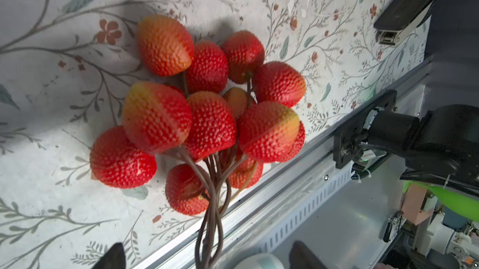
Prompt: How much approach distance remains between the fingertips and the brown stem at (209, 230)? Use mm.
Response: ~37 millimeters.

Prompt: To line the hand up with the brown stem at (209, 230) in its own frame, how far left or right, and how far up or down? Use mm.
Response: Right by 3 millimeters / down by 30 millimeters.

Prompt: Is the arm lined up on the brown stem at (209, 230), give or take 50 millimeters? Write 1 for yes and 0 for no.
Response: 1

